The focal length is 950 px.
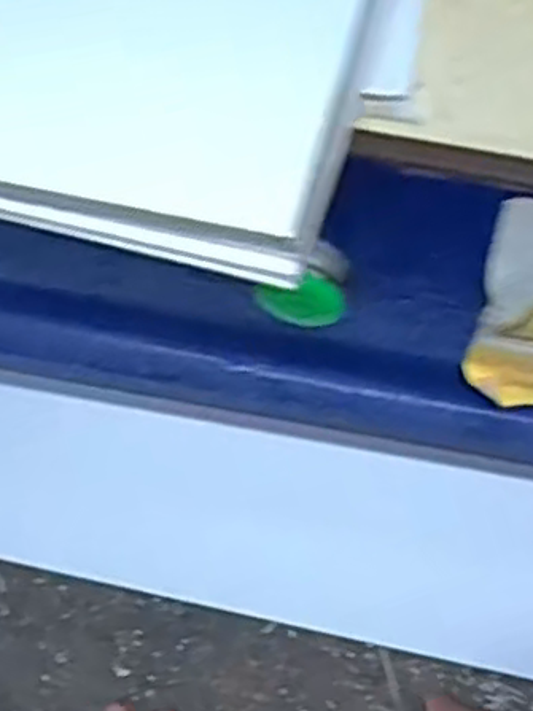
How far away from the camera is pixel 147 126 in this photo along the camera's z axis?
0.40 metres

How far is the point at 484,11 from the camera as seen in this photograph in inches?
16.67

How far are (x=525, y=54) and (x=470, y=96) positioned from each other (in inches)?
1.26

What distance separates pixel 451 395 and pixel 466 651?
0.47m

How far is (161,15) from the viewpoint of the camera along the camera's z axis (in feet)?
1.38

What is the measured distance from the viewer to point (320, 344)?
533 millimetres

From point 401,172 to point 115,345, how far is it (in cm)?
24.1

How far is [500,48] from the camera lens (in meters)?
0.41

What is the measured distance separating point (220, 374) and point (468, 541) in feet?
1.45

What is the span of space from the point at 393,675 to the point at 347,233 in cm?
29.9

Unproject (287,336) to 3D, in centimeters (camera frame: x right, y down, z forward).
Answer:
(1.3, -0.8, 53.4)

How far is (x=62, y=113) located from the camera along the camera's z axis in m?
0.40

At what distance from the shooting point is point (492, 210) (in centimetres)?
39.3

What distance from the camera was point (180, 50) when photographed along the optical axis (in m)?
0.41

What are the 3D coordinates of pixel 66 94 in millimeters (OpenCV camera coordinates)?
(-74, -95, 406)

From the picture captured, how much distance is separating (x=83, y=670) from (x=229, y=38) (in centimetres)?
40.5

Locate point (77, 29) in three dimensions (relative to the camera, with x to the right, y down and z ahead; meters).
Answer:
(-0.071, -0.122, 0.419)

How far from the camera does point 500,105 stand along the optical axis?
0.40 meters
